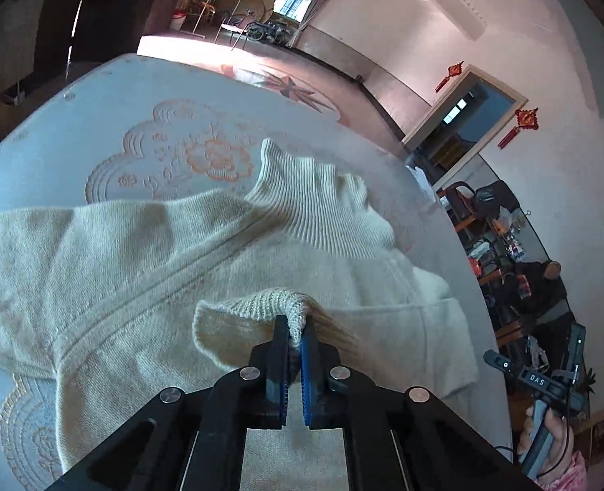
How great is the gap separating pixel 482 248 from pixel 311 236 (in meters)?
3.073

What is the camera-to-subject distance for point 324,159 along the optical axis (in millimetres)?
423

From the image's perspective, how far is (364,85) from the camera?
18.622 feet

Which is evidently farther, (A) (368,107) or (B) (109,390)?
(A) (368,107)

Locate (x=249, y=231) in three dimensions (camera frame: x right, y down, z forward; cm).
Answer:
(-5.0, -1.3, 24.4)

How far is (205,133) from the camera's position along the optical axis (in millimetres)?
307

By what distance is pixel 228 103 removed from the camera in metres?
0.390

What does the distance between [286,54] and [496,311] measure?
606.0 cm

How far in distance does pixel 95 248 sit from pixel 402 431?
22.4 cm

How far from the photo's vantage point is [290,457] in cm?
14.2

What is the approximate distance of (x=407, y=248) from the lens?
391mm

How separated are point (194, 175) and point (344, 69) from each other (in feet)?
22.759

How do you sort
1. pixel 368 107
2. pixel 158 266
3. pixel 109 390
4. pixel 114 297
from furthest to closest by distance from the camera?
pixel 368 107 → pixel 158 266 → pixel 114 297 → pixel 109 390

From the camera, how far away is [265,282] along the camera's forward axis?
22.4 centimetres

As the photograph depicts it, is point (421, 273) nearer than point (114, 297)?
No

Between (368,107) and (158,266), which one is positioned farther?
(368,107)

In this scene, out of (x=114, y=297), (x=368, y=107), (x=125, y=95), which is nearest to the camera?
(x=114, y=297)

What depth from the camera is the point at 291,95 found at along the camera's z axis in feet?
9.739

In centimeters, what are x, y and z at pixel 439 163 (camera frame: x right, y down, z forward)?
(273.4, -163.7, 441.5)

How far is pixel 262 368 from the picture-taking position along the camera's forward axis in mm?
83

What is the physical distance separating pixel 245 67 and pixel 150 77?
3433mm

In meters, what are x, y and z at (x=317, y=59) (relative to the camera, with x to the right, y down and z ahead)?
(0.429, -4.719, 5.276)

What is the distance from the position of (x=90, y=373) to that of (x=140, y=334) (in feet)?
0.160
